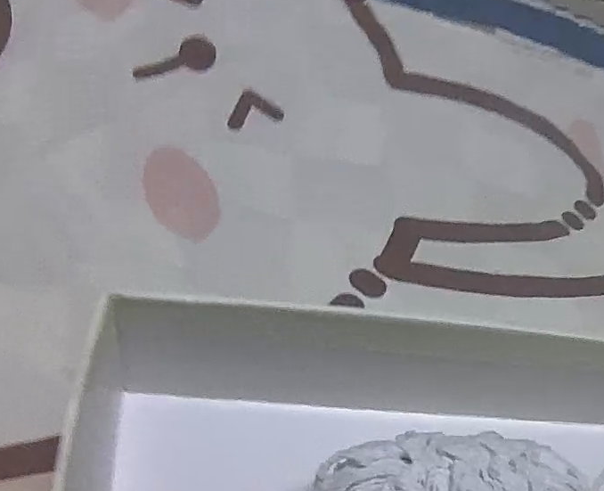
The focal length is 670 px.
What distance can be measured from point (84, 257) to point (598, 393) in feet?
0.623

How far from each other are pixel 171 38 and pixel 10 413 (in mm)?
183

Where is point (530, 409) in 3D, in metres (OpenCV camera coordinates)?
(0.078, 0.056, 0.214)

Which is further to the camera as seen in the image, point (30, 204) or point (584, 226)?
point (584, 226)

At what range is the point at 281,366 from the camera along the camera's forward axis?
0.637 feet

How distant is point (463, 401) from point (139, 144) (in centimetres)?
16.5

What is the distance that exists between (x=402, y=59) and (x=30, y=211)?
19.0cm

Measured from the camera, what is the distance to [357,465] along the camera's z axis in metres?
0.164

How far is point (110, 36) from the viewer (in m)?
0.294

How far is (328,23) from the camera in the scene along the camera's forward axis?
0.325 m

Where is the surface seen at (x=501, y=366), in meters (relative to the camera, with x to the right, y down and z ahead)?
(0.062, 0.037, 0.198)

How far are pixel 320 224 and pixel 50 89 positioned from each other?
0.136 m

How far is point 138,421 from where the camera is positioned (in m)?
0.197

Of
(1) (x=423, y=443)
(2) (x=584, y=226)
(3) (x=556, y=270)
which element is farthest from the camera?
(2) (x=584, y=226)

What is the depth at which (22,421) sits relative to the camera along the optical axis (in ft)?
0.630

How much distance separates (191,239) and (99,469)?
0.335ft

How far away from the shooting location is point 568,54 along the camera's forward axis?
374mm

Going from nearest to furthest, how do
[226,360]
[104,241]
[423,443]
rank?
1. [423,443]
2. [226,360]
3. [104,241]

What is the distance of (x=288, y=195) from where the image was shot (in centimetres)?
27.1

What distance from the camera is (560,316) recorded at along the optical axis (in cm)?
25.9

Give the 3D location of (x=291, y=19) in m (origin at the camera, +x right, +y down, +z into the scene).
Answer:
(-0.010, -0.113, 0.321)

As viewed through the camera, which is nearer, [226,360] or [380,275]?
[226,360]

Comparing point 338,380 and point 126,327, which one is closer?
point 126,327
